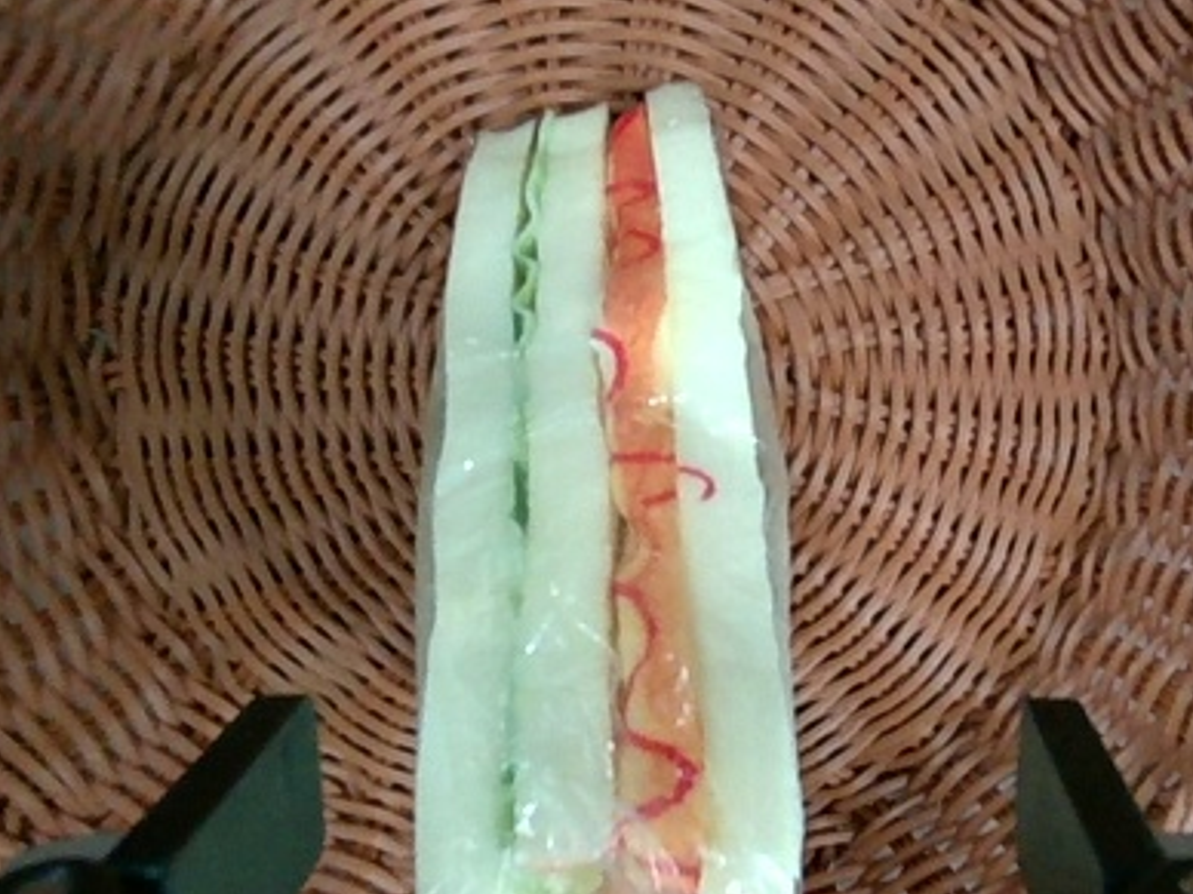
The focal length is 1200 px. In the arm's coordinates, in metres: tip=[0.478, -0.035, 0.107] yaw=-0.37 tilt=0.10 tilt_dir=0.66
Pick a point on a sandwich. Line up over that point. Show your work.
Sandwich: pixel (598, 572)
Spot straight below the gripper: (679, 726)
Offset right in the image ≈ -0.012 m
Offset up in the image ≈ 0.019 m
Image right, in the arm's axes = (cos(yaw), sin(yaw)) = (cos(-0.37), sin(-0.37)) = (0.932, -0.362)
Image up, in the arm's axes = (-sin(yaw), cos(yaw)) = (0.362, 0.932)
Move = offset right × image right + offset up × image up = -0.012 × (0.932, -0.362) + 0.019 × (0.362, 0.932) = (-0.004, 0.022) m
New position = tip + move = (0.478, -0.035) + (-0.004, 0.022) = (0.474, -0.013) m
Length of the move = √((-0.004)² + 0.022²) = 0.022 m
Lined up already (within 0.02 m)? 0.022 ≥ 0.02, so no
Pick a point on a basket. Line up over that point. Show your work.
Basket: pixel (1102, 207)
Spot straight below the gripper: (679, 726)
Offset right in the image ≈ 0.090 m
Offset up in the image ≈ 0.073 m
Image right, in the arm's axes = (cos(yaw), sin(yaw)) = (cos(-0.37), sin(-0.37)) = (0.932, -0.362)
Image up, in the arm's axes = (-sin(yaw), cos(yaw)) = (0.362, 0.932)
Move = offset right × image right + offset up × image up = 0.090 × (0.932, -0.362) + 0.073 × (0.362, 0.932) = (0.110, 0.035) m
New position = tip + move = (0.478, -0.035) + (0.110, 0.035) = (0.588, 0.000) m
Length of the move = √(0.110² + 0.035²) = 0.115 m
Lined up already (within 0.02 m)? 0.115 ≥ 0.02, so no
